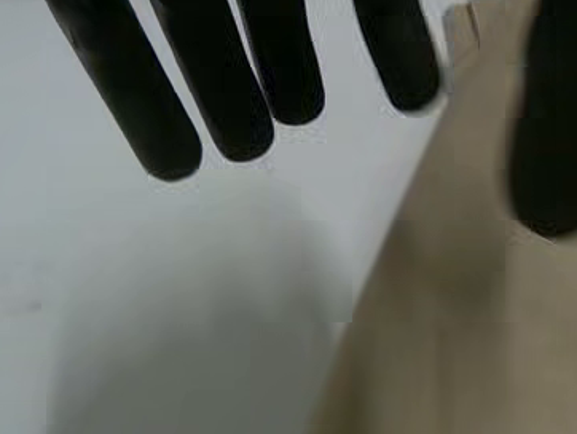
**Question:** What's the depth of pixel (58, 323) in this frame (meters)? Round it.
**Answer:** I'd estimate 0.24 meters.

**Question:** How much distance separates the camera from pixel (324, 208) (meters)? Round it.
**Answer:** That's 0.28 meters.

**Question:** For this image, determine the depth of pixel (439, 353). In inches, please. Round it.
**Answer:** 8 inches or so.

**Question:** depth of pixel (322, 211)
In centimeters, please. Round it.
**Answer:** Depth: 27 centimeters.

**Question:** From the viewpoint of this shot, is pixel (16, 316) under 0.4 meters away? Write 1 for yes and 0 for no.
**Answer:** 1

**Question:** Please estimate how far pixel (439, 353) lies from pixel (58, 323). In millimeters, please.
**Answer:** Estimated: 138 millimeters.

